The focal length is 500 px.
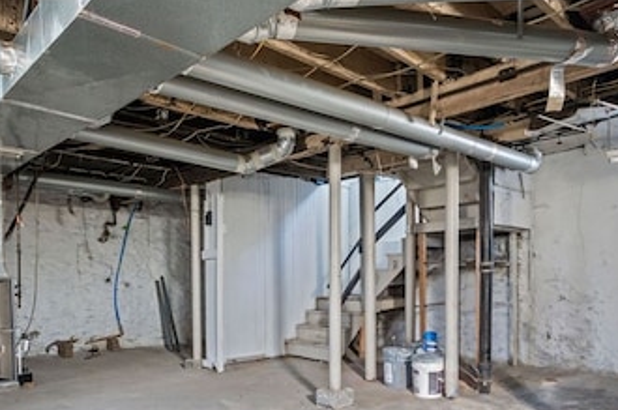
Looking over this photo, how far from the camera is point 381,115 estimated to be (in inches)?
123

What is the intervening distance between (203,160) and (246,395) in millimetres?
1994

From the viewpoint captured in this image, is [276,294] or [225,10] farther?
[276,294]

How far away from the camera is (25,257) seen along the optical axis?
19.4 ft

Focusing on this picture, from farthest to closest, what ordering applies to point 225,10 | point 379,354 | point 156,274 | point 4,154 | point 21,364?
point 156,274 → point 379,354 → point 21,364 → point 4,154 → point 225,10

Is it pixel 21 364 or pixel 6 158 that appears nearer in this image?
pixel 6 158

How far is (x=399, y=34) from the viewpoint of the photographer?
7.21 ft

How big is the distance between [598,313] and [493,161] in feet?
6.99

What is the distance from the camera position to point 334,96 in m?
2.86

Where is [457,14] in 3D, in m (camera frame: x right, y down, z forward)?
(0.72, -0.91, 2.61)

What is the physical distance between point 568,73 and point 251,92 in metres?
1.77

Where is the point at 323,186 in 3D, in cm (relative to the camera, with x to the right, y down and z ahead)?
(16, -20, 649)

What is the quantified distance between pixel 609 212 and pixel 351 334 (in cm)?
285

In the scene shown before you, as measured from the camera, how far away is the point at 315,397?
3.80m

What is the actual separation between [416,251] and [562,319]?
172cm

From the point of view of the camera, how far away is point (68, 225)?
6.30 metres

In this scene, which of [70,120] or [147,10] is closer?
[147,10]

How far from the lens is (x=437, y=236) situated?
5468 millimetres

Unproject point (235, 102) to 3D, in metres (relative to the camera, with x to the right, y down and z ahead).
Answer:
(-0.43, -0.56, 2.87)

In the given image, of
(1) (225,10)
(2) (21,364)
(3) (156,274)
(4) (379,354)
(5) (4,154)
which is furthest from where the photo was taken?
(3) (156,274)

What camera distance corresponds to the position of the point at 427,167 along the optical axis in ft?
15.4

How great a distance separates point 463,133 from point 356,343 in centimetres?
293

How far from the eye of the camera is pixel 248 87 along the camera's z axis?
2.55 metres
